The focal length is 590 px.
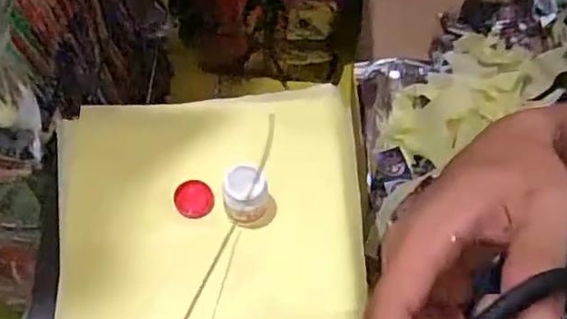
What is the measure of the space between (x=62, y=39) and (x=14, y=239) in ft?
1.177

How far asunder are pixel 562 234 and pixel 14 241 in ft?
3.233

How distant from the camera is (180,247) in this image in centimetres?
79.3

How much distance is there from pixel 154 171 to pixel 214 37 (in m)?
0.818

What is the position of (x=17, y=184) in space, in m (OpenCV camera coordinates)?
(-0.400, 0.038, 0.878)

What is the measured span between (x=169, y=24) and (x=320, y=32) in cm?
39.7

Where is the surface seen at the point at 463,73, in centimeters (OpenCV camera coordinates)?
(37.0, -17.7, 122.3)

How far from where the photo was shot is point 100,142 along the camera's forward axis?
825mm

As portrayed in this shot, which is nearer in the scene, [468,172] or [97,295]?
[468,172]

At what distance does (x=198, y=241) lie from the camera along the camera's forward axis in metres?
0.796

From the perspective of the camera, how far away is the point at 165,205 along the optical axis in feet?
2.658

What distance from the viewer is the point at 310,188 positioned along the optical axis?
0.867 metres

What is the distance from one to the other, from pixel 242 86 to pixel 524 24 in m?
0.776

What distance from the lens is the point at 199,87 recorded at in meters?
1.705

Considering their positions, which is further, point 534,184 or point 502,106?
point 502,106

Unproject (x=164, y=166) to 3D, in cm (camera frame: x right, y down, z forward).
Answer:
(-16.8, 1.0, 82.3)

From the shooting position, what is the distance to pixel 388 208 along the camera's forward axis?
3.796 ft

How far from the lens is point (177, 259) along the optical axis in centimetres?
78.7

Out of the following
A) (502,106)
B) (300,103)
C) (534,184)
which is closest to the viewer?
(534,184)

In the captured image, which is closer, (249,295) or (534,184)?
(534,184)

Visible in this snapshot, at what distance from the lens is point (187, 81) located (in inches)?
66.11

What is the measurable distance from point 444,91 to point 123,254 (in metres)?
0.748

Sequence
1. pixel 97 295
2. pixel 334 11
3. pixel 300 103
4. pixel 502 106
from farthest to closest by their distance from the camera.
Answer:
pixel 334 11
pixel 502 106
pixel 300 103
pixel 97 295
